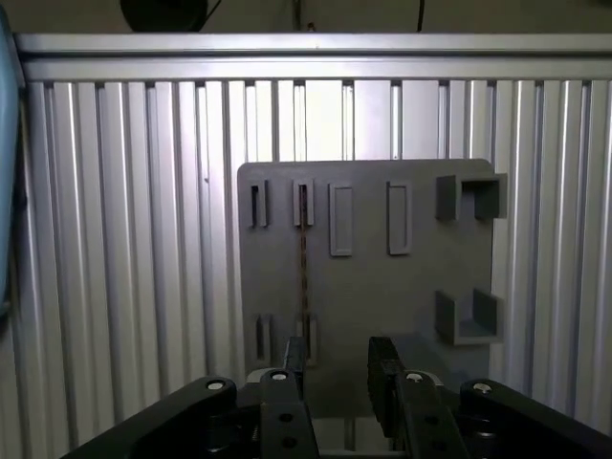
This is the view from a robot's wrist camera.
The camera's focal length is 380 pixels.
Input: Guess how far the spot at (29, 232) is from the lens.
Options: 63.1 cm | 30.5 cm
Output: 30.5 cm
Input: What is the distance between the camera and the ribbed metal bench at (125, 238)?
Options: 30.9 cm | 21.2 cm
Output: 30.9 cm
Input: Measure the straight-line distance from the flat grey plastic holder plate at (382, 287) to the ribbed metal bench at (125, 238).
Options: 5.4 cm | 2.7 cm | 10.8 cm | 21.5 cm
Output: 21.5 cm
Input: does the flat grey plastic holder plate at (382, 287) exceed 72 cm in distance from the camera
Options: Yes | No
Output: No
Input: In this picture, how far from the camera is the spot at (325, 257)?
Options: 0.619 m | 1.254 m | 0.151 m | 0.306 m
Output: 0.306 m
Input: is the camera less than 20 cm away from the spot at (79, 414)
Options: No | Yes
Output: No
